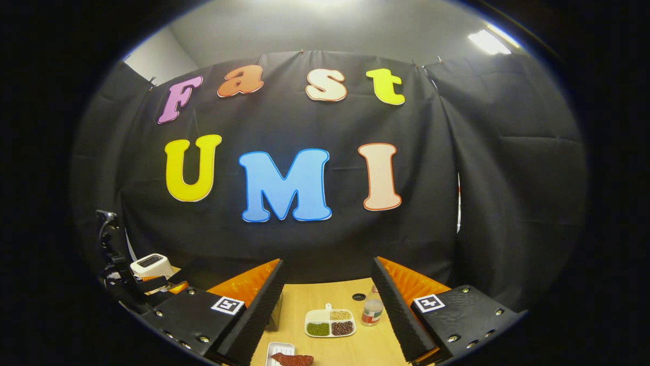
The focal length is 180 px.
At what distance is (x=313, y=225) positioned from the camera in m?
0.634

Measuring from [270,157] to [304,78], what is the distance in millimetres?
442

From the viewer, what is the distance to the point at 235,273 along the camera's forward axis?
0.592 meters

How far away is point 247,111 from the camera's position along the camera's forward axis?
61.5 cm

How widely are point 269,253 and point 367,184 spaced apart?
0.502 m

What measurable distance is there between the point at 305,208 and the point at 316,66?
74.7cm

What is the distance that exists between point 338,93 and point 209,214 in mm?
795

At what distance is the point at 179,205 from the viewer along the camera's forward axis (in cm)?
56.4

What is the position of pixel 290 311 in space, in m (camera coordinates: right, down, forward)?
(-0.122, 0.508, 0.441)

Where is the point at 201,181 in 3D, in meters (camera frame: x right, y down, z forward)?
(-0.511, -0.010, 0.584)

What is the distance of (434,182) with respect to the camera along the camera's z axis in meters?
0.643

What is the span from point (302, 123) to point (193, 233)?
0.715 m

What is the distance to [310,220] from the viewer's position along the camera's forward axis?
2.082ft

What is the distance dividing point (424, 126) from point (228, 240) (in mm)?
1018

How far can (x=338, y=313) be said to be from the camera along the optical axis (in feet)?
1.356

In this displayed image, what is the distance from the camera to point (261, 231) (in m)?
0.616

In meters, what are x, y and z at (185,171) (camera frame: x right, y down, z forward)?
(-0.605, -0.063, 0.571)

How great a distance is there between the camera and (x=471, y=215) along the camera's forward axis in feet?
1.715
